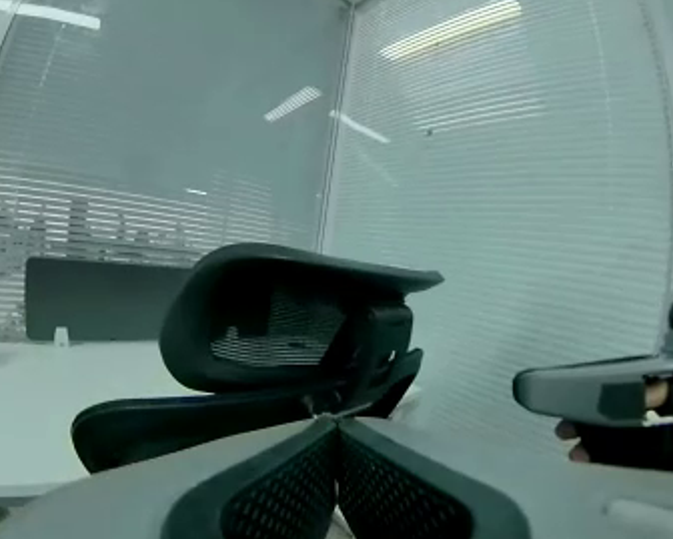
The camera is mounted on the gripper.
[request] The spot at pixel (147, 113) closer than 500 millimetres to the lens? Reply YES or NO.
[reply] NO
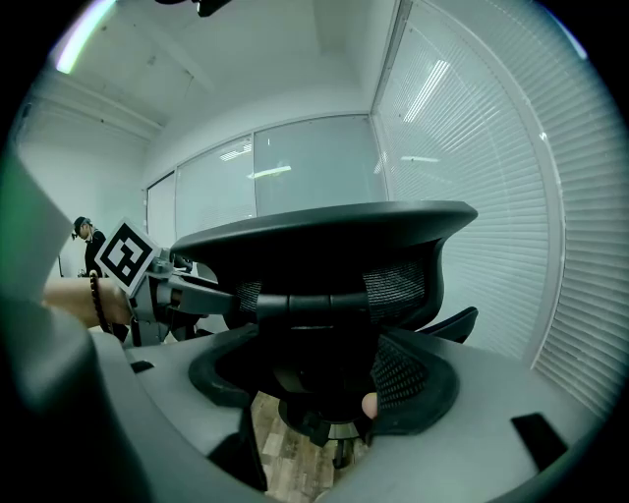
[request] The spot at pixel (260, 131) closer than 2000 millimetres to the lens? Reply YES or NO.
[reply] YES
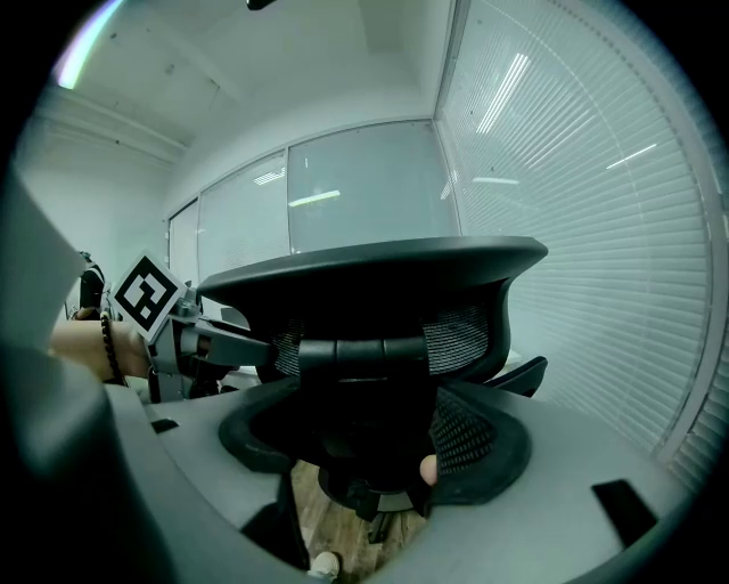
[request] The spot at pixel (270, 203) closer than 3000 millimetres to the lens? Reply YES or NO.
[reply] YES
